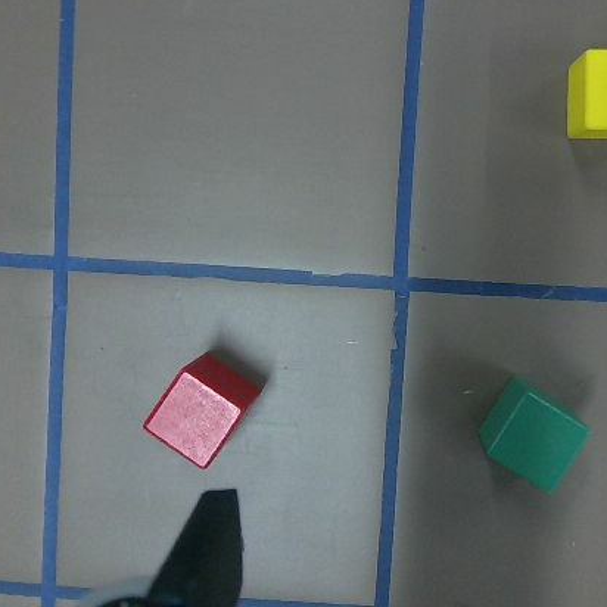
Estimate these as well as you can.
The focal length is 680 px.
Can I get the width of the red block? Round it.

5 cm

